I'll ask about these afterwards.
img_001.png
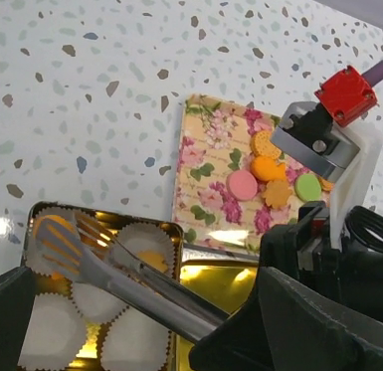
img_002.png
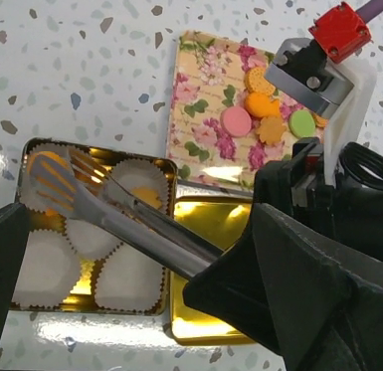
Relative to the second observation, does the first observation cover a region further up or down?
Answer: up
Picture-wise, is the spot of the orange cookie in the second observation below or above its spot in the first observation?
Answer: above
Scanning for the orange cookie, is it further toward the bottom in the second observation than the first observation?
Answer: no
